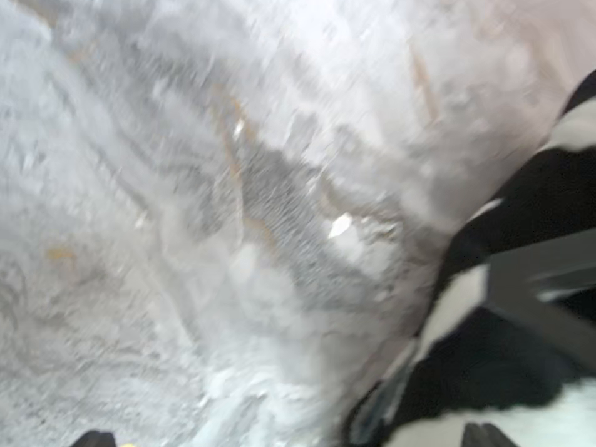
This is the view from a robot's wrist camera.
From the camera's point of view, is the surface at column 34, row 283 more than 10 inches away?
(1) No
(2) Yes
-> 1
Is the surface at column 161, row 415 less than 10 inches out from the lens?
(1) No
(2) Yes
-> 2
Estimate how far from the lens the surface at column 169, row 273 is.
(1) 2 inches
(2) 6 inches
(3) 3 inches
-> 2
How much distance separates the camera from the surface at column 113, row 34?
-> 6 inches
